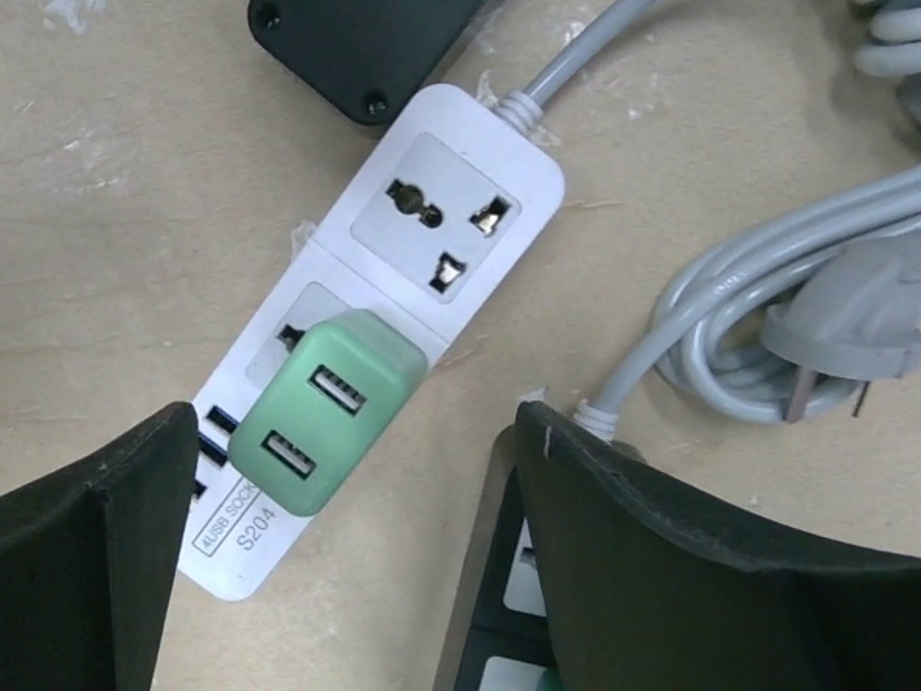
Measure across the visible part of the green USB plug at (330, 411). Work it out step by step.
Physical size ~ 2.5 cm
Opposite edges: (278, 371), (371, 444)
Size in pixels = sqrt((371 - 278)**2 + (444 - 371)**2) = 118 px
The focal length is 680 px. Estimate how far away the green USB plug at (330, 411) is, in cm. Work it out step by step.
Distance = focal length * physical size / size in pixels = 680 * 2.5 / 118 = 14.4 cm
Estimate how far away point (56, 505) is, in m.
0.09
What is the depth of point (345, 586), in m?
0.23
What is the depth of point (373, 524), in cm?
22.7
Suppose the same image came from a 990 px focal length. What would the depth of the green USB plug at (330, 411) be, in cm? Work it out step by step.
Distance = focal length * physical size / size in pixels = 990 * 2.5 / 118 = 21.0 cm
